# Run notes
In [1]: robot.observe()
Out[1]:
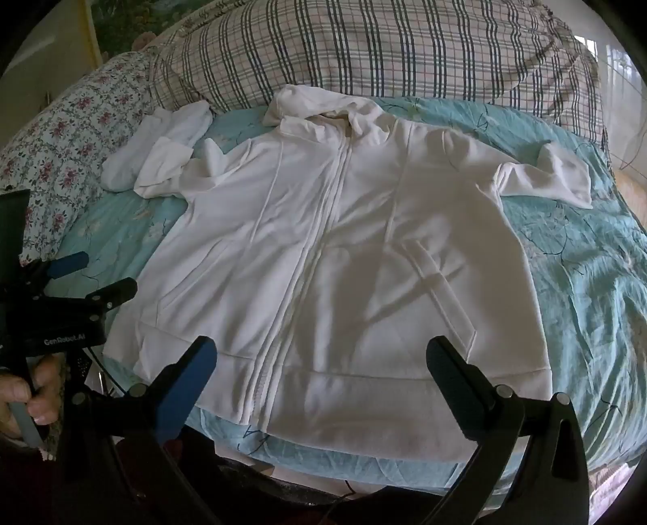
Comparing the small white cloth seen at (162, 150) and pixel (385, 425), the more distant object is the small white cloth seen at (162, 150).
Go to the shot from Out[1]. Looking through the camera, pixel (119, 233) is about 427 millimetres away.
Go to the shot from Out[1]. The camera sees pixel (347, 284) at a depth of 254 millimetres.
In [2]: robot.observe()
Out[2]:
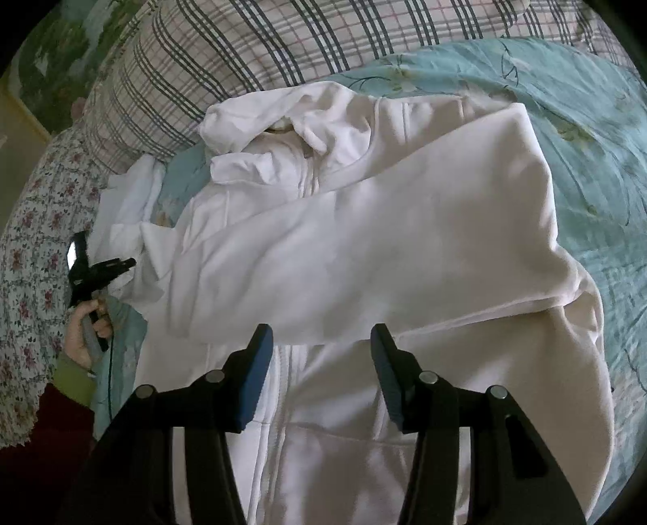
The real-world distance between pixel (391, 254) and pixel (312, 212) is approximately 107 millimetres.
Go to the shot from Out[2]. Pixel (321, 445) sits 145 millimetres from the camera.
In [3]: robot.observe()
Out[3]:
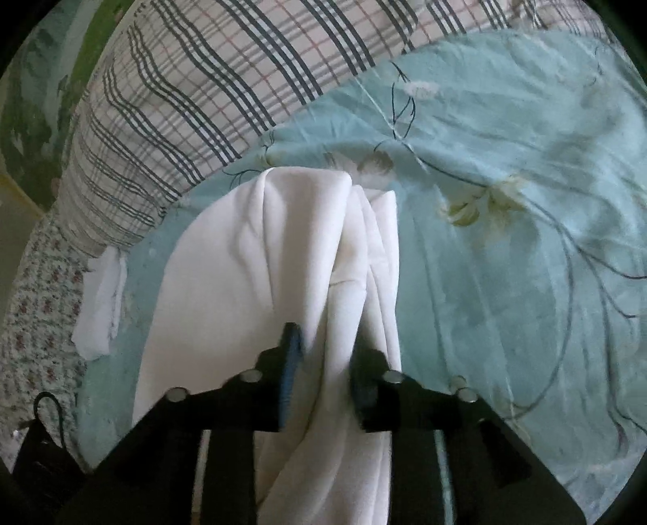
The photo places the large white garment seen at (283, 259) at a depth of 145 millimetres.
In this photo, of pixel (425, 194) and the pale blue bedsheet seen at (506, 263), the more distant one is pixel (425, 194).
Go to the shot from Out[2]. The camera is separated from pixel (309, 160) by 299 millimetres.
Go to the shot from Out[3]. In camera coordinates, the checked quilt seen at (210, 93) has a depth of 265 millimetres.
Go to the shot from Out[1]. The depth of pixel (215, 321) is 249 millimetres.
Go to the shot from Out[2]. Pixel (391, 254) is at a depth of 203 millimetres.
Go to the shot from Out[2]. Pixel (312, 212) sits 268 millimetres from the camera.
